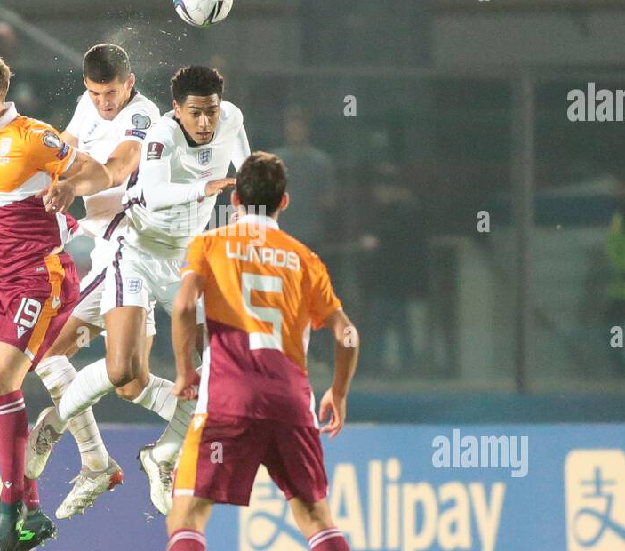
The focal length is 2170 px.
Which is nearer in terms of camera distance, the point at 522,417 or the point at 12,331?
the point at 12,331

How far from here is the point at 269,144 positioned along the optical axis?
15575 millimetres

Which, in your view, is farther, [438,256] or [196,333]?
[438,256]

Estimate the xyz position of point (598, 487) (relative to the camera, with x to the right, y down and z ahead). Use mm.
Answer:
(1806, 1339, 13818)

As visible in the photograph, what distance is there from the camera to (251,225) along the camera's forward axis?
8520 mm

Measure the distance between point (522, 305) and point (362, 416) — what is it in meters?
1.42

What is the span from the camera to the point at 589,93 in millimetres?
16207

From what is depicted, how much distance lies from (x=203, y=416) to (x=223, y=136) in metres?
2.28

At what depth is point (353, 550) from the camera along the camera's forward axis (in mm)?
13385

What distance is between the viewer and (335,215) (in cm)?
1577

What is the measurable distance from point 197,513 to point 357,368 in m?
7.38

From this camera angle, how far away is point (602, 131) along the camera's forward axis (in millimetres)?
16511

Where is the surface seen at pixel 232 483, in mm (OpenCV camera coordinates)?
(-312, 812, 8460)

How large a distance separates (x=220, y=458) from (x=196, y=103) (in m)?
2.06

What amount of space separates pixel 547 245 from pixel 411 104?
4.78 ft

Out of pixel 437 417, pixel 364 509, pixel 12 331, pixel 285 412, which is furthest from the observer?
pixel 437 417

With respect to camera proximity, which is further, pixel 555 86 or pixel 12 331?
pixel 555 86

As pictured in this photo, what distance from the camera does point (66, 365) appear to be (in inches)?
449

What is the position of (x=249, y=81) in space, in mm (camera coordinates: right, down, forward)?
(-447, -1378, 15394)

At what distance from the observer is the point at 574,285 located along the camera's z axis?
16.4 metres

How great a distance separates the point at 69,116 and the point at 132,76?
453 cm

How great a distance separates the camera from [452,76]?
1605 centimetres

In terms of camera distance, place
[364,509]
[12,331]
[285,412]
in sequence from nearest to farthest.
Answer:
[285,412], [12,331], [364,509]
